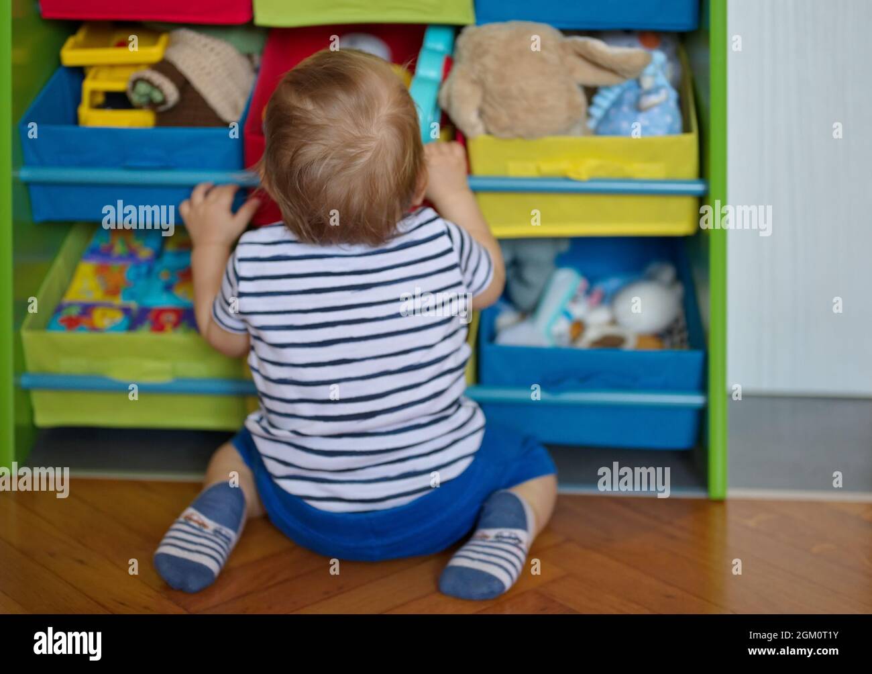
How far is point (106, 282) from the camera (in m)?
1.77
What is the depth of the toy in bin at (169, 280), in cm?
175.3
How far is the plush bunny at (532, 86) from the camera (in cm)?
153.7
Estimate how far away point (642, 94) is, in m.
1.60
